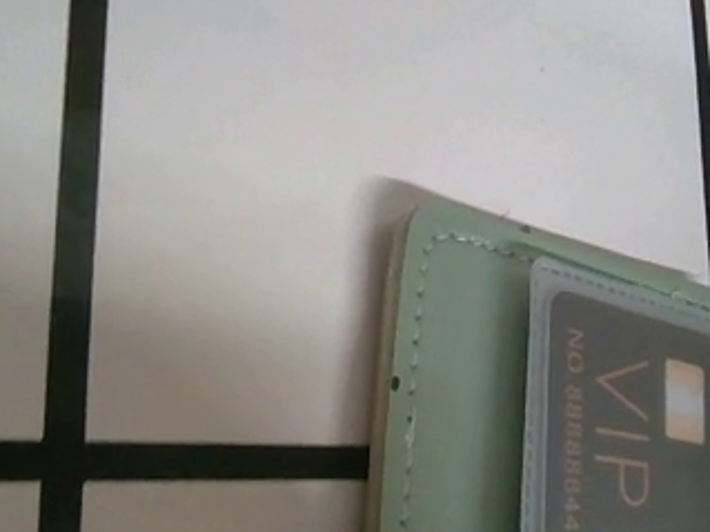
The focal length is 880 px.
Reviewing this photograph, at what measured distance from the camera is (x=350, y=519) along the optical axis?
100 millimetres

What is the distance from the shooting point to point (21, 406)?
8.5 cm

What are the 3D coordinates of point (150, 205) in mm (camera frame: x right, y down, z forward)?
(-21, -6, 96)

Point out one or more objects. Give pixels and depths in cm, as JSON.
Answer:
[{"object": "card holder", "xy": [452, 399], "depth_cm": 10.2}, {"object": "grey VIP credit card", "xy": [653, 488], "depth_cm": 11.1}]

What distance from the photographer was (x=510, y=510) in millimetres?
100

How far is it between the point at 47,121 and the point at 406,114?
0.144ft

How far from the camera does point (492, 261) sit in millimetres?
110

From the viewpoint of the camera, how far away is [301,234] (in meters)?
0.104

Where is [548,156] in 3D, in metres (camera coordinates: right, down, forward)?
(0.028, -0.016, 0.126)

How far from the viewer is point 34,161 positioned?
0.299 feet

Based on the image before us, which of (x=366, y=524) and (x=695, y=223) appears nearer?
(x=366, y=524)

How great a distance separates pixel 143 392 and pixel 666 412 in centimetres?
6.8

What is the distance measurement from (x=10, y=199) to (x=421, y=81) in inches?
2.12

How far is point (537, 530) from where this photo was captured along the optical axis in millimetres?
100

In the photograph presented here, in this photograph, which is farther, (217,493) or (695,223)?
(695,223)

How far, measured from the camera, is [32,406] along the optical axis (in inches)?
3.39
